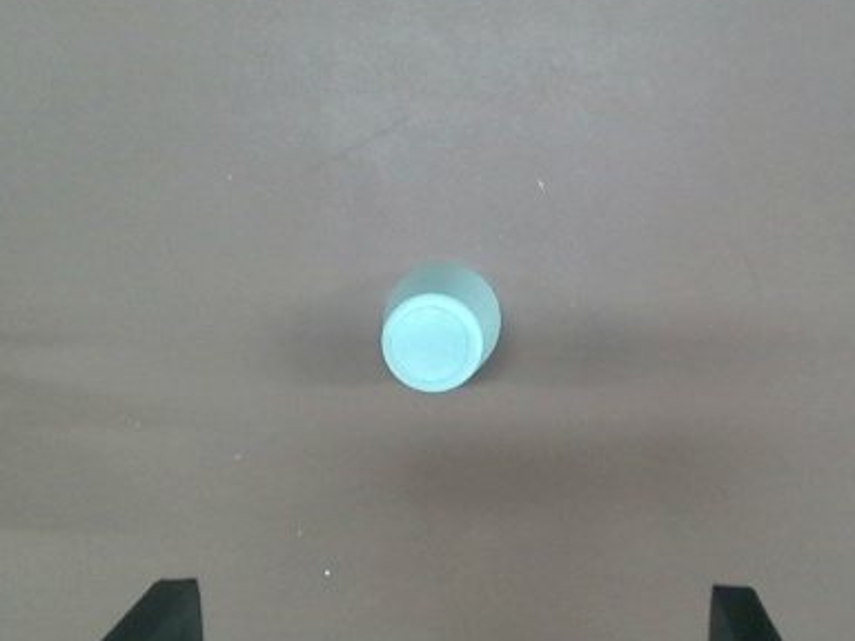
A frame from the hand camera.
Q: If I want the jaws centered on the light blue cup vertically in the wrist view, how far up or down do I go? Use a full sentence.
A: In the gripper's frame, the light blue cup sits relative to its pointing line, up or down, at 0.013 m up.
Q: lateral offset of the light blue cup from the gripper fingers? Use a full sentence.
A: The off-center distance of the light blue cup from the gripper centerline is 0.029 m to the left.
Q: gripper pushed 0.2 m where it points... still short of the light blue cup?
A: Yep
